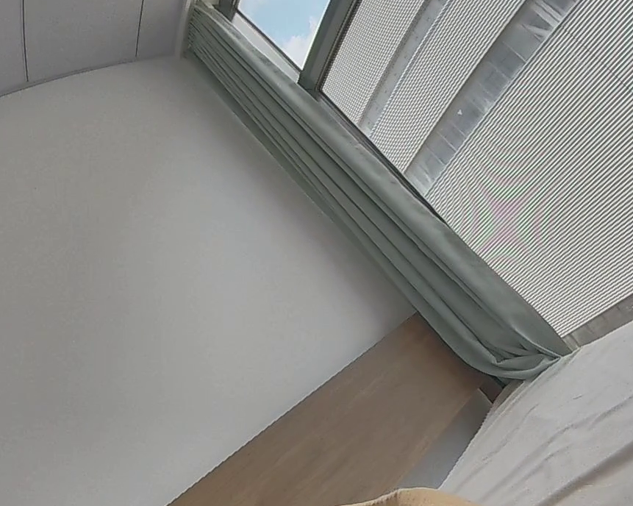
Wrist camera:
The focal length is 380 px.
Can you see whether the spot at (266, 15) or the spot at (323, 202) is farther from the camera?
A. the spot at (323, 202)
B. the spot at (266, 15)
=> B. the spot at (266, 15)
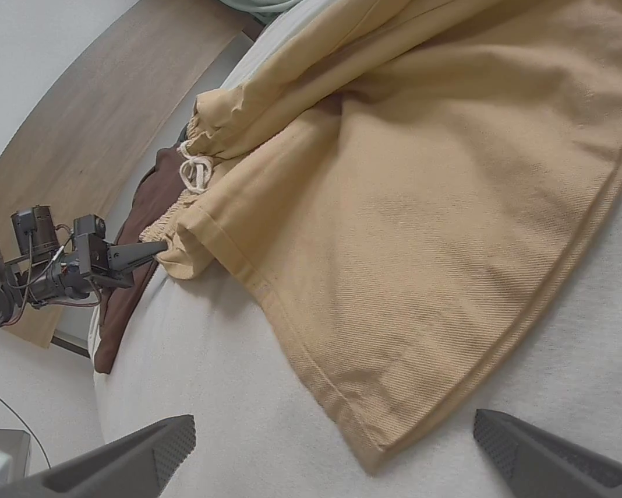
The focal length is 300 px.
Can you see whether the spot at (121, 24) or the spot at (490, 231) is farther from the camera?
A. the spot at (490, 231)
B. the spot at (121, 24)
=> B. the spot at (121, 24)
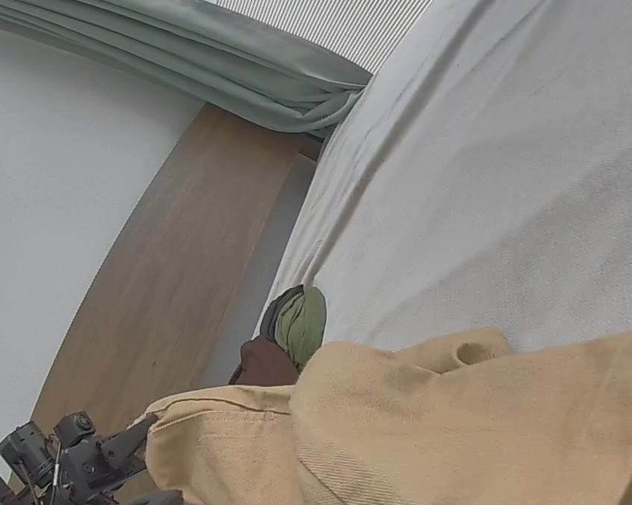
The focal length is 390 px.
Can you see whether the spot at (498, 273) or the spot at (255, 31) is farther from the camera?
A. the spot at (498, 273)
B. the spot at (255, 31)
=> B. the spot at (255, 31)
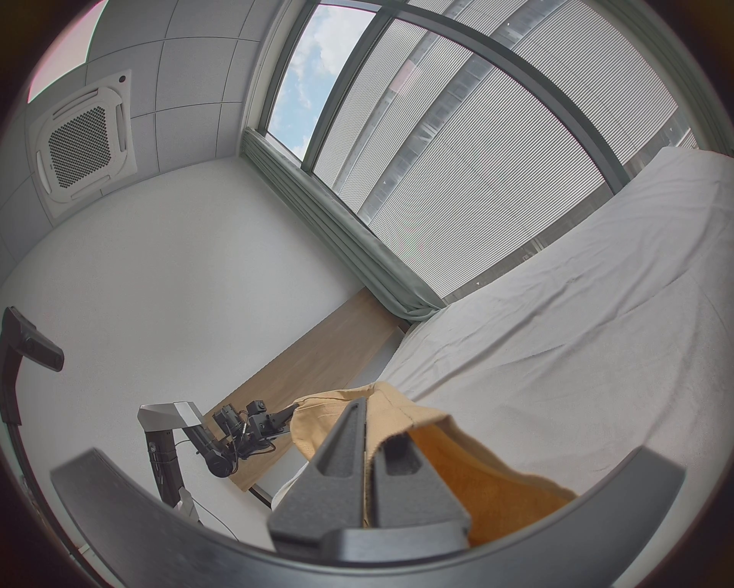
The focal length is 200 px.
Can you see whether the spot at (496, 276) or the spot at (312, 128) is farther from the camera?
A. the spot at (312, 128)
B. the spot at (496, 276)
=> A. the spot at (312, 128)
